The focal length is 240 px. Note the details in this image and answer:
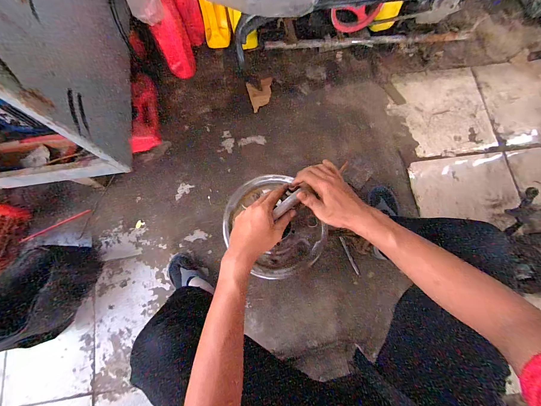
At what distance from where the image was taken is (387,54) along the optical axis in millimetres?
1021

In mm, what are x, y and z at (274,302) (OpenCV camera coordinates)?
(13, 330, 798)

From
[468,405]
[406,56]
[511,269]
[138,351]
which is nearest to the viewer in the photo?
[138,351]

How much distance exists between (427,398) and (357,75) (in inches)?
42.54

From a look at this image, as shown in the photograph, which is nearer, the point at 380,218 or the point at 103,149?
the point at 380,218

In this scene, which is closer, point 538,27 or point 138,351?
point 138,351

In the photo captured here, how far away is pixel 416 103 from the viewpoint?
3.312 feet

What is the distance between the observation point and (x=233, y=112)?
100.4 cm

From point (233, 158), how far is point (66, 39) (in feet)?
1.799

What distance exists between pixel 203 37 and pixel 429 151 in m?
1.036

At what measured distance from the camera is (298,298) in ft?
2.667

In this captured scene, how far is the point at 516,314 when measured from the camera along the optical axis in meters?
0.291

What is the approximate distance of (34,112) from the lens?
0.426 meters

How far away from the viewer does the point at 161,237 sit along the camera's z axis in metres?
0.848

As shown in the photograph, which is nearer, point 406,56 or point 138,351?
point 138,351

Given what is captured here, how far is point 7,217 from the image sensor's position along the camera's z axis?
32.17 inches

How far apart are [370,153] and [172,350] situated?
0.883 m

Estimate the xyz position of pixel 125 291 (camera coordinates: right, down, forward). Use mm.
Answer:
(-491, 301, 810)

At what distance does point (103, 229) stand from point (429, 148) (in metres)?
1.288

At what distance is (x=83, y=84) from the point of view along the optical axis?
563mm

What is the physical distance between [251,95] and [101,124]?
0.583 m

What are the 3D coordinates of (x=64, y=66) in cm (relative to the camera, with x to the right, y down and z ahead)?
(-43.9, -29.2, 51.0)

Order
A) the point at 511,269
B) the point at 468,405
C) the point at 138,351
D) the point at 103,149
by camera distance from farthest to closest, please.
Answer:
the point at 511,269 → the point at 103,149 → the point at 468,405 → the point at 138,351
